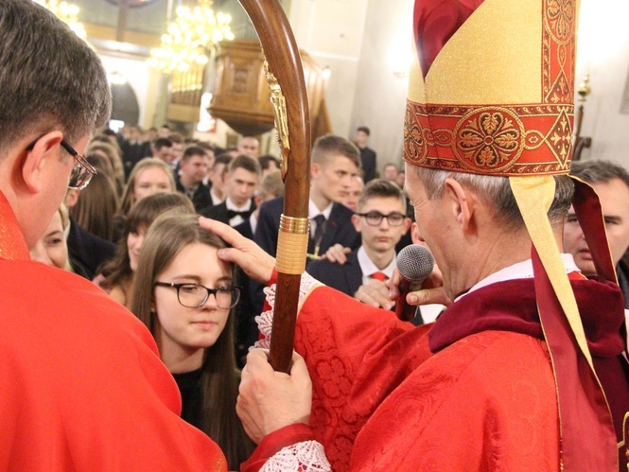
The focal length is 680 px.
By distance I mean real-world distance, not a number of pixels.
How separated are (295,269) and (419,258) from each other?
0.56 meters

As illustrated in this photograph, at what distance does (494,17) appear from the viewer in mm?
1563

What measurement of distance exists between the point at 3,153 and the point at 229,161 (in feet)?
21.7

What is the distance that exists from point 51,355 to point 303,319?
1141 mm

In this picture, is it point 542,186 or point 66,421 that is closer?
point 66,421

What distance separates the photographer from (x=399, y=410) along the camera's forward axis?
143cm

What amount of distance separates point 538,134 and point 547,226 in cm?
23

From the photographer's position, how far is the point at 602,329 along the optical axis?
1470 mm

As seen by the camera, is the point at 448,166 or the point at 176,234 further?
the point at 176,234

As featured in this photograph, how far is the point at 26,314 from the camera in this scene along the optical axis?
44.4 inches

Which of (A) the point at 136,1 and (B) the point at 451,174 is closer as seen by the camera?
(B) the point at 451,174

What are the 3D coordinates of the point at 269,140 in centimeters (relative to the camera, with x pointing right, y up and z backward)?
(-111, 234, -1656)

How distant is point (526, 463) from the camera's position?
1.30 m

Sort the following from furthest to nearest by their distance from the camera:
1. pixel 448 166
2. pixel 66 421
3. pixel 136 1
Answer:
pixel 136 1 > pixel 448 166 > pixel 66 421

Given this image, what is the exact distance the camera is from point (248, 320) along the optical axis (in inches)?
147

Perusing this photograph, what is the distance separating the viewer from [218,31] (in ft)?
46.7

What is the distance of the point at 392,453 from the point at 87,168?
0.87m

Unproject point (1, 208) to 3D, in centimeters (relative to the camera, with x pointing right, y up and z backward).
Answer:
(-55, 5, -117)

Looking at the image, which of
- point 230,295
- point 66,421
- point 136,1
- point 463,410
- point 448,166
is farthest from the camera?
point 136,1

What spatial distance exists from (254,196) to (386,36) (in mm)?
8696

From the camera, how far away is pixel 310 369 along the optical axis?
6.92 feet

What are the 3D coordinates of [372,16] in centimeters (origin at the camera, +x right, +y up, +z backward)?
(129, 491, -1515)

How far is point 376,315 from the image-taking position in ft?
7.18
